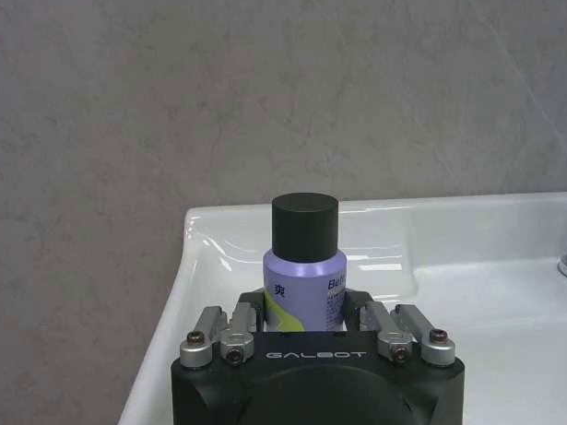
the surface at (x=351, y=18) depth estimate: 31 centimetres
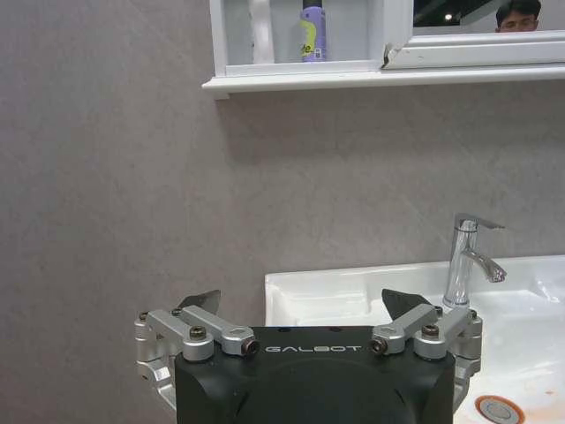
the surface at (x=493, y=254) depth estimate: 76 centimetres
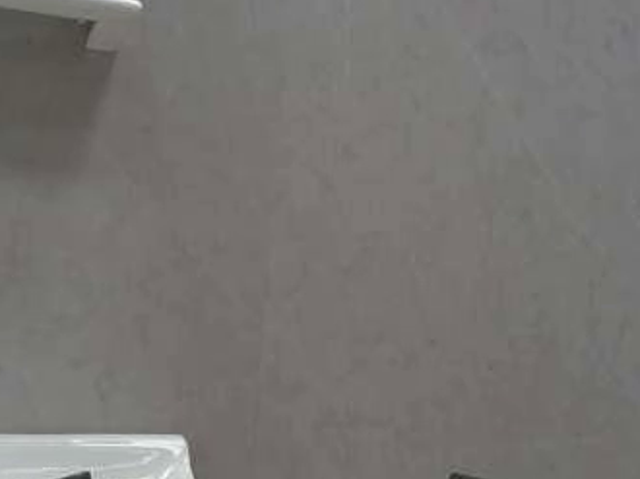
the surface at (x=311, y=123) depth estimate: 78 centimetres
